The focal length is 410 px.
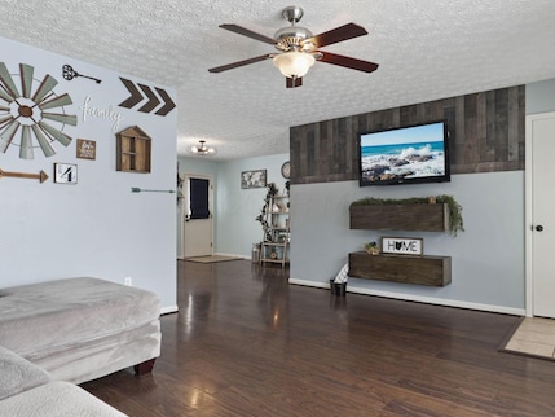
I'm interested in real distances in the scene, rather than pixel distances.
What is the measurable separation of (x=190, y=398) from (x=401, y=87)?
134 inches

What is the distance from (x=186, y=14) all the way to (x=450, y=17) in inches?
68.2

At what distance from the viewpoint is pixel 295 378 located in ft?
8.63

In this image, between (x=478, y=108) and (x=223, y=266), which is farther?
(x=223, y=266)

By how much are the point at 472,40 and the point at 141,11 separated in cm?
235

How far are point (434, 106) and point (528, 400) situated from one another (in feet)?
10.9

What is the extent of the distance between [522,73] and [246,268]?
18.0ft

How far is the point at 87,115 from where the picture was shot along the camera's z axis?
3.68 metres

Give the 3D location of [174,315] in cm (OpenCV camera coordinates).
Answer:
(-104, 108, 426)

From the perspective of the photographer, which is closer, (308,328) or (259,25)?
(259,25)

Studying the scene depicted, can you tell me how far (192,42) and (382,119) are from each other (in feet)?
9.14

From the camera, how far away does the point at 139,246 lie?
4047 millimetres

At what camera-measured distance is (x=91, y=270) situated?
3.69m

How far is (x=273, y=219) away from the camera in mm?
8619

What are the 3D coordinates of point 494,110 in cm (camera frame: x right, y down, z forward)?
(231, -104, 419)

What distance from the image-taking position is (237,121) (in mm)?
5709

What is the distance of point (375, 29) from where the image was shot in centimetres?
282

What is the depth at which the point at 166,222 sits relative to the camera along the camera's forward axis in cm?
427

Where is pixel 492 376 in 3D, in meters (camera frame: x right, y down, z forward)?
(1.40, 1.09, 2.60)

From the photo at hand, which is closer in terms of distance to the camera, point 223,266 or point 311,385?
point 311,385

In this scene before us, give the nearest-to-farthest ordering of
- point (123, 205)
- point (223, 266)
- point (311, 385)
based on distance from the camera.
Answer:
1. point (311, 385)
2. point (123, 205)
3. point (223, 266)

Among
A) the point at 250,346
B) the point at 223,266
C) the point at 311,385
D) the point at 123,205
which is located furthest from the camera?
the point at 223,266

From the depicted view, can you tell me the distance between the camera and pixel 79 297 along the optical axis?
267 centimetres
